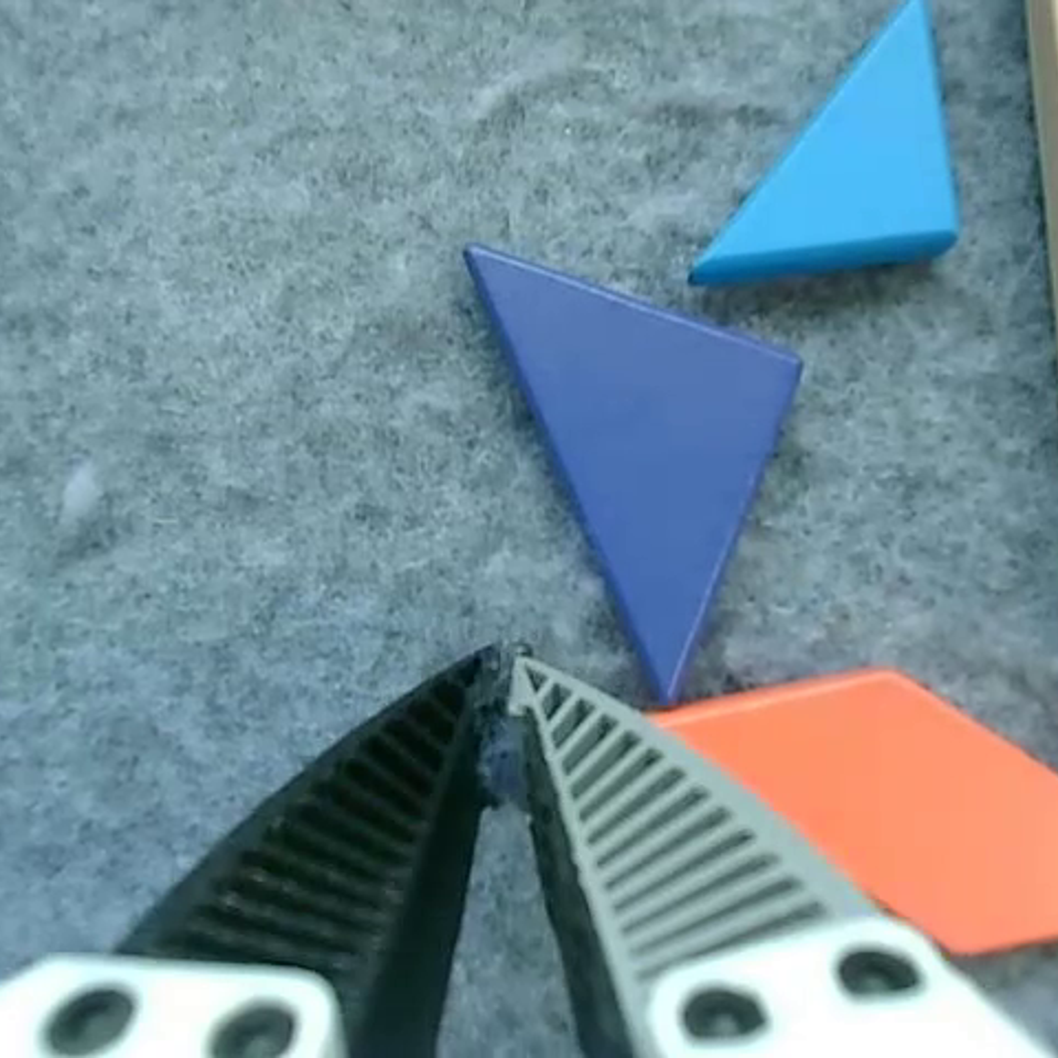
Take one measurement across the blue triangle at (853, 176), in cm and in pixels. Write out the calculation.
True size ≈ 2.3 cm
Edges: (801, 135), (944, 249)
Apparent size = √((944 − 801)² + (249 − 135)²) = 183 px
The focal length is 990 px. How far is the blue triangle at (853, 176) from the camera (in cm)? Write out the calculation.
Distance from the camera = focal length × true size ÷ apparent size = 990 × 2.3 ÷ 183 = 12.4 cm
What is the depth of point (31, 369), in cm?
14.4
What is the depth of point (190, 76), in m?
0.145
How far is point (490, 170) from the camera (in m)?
0.140
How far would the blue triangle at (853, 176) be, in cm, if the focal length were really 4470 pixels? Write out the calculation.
Distance from the camera = focal length × true size ÷ apparent size = 4470 × 2.3 ÷ 183 = 56.2 cm
